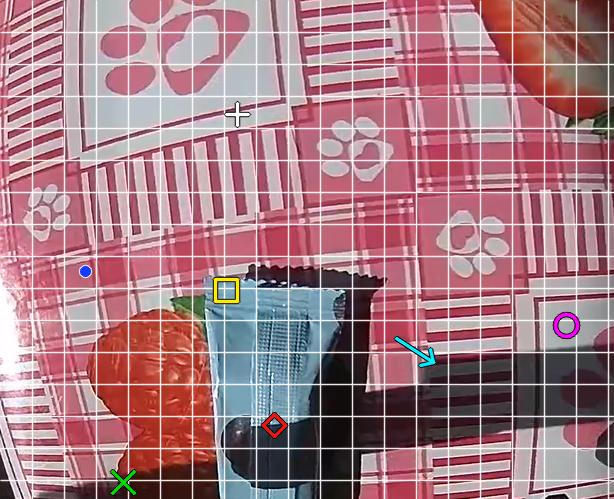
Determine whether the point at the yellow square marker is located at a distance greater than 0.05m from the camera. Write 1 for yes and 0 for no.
1
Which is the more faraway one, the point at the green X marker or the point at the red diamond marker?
point at the green X marker
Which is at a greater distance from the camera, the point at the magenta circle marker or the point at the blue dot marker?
point at the blue dot marker
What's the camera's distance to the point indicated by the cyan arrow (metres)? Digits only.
0.140
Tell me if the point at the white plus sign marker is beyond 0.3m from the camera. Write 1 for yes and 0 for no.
0
